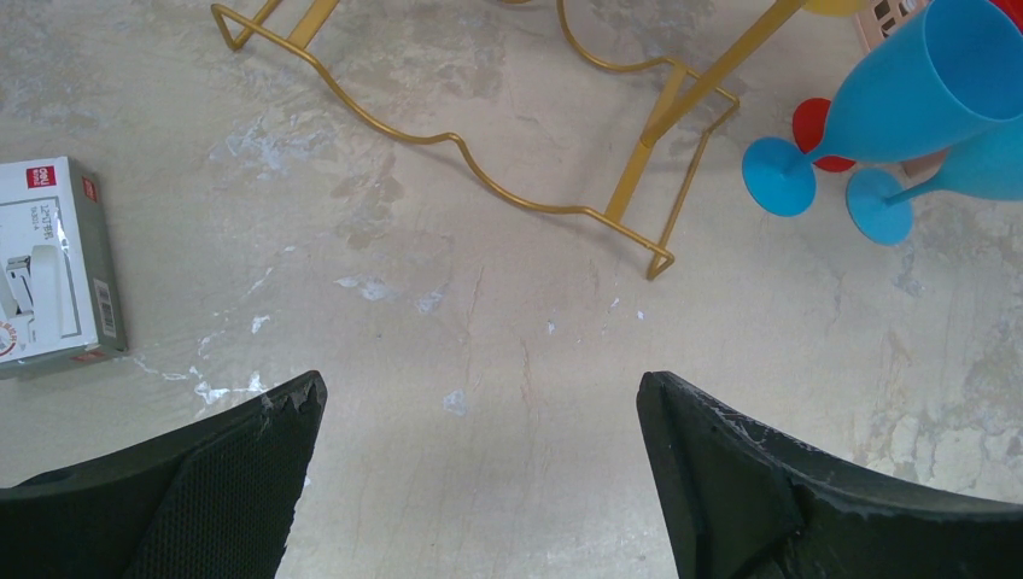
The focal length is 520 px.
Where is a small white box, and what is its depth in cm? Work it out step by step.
Pixel: (62, 320)
Opposite edges: (39, 159), (64, 367)
Apparent span = √((64 − 39)² + (367 − 159)²) = 209 px
True span ≈ 11.4 cm
Depth = focal length × true span ÷ apparent span = 520 × 11.4 ÷ 209 = 28.4 cm
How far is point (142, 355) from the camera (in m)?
0.303
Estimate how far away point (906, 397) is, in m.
0.435
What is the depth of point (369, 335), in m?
0.338
